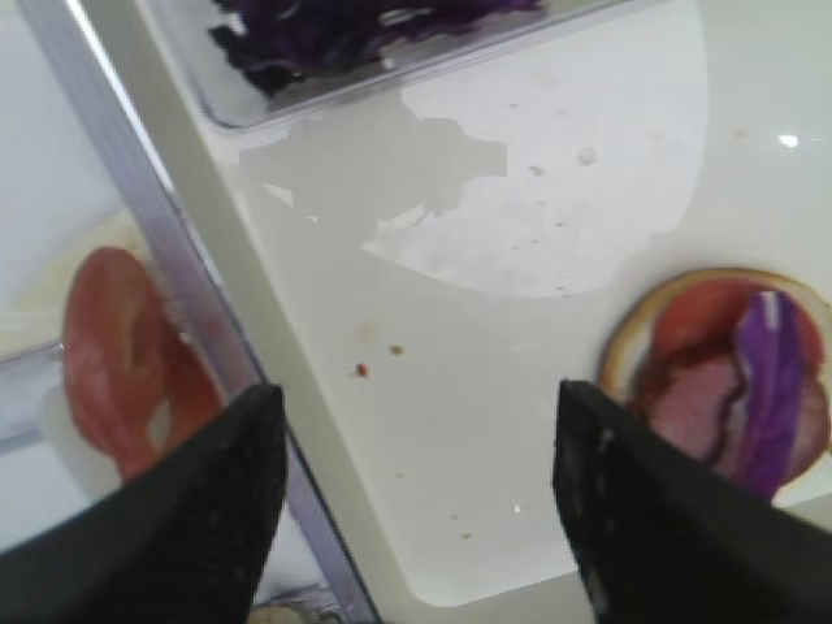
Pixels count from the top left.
Compared with the fingertips, the purple cabbage strip at (770, 351) sits off to the side by 10.9 cm right.
To be level with the purple cabbage strip at (770, 351), the gripper must still advance 7.4 cm.
